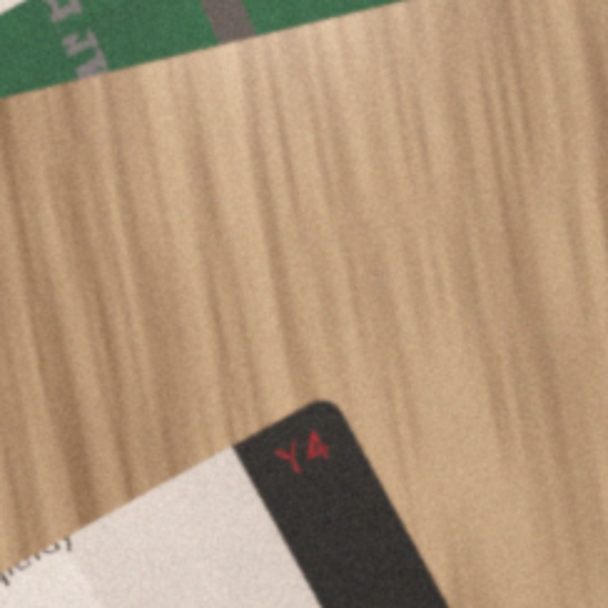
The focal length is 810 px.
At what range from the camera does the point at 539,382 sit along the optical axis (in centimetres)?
11.1

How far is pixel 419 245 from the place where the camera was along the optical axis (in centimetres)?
11.3

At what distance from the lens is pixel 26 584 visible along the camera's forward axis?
109 mm

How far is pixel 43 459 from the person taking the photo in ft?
0.37

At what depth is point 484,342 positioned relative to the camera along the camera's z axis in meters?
0.11

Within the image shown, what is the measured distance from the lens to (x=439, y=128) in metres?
0.12

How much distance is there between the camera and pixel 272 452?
11.0 cm

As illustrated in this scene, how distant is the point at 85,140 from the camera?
11.6 cm
